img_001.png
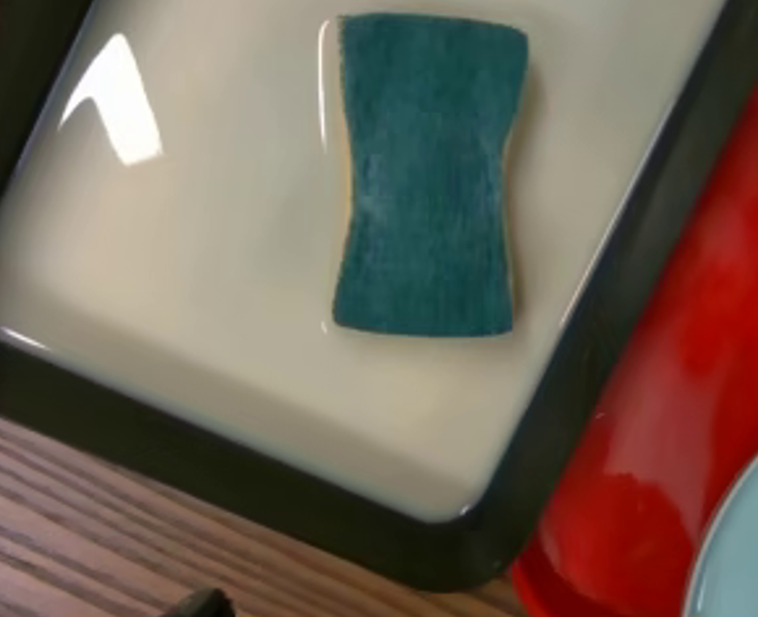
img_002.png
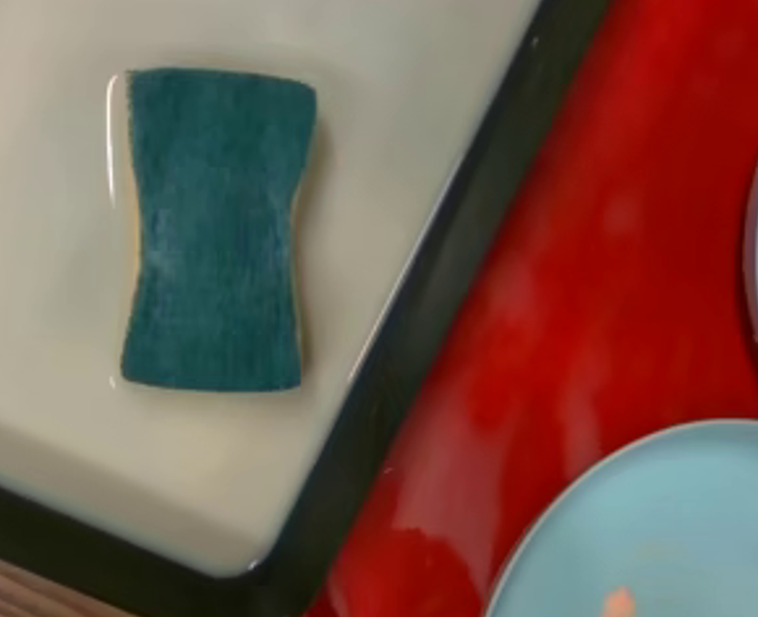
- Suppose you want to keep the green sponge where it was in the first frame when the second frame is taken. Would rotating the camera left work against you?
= no
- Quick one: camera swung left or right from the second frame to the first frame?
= left
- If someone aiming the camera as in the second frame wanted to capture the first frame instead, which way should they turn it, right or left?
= left
